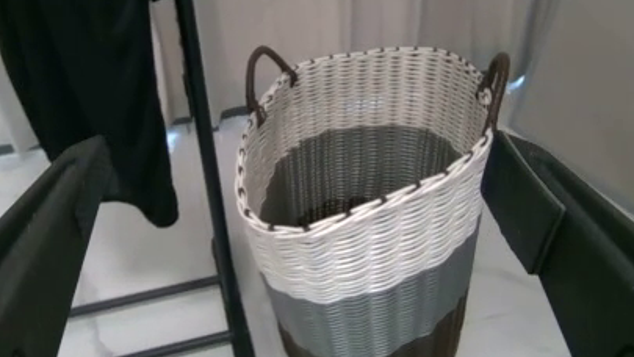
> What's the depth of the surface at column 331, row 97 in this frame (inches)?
36.4
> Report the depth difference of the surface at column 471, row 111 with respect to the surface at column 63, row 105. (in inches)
6.7
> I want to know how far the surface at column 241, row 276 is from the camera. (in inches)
42.2
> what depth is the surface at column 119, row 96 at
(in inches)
23.4
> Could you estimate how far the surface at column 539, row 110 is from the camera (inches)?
59.5
